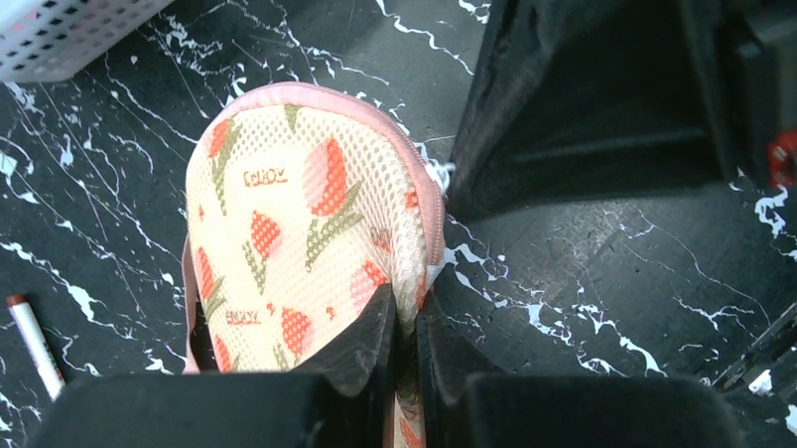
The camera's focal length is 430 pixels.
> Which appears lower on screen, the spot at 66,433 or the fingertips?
the spot at 66,433
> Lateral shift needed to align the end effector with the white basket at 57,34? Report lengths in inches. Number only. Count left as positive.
+7.5
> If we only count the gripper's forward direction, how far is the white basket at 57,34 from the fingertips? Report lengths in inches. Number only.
5.8
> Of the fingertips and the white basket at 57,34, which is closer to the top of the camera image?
the white basket at 57,34
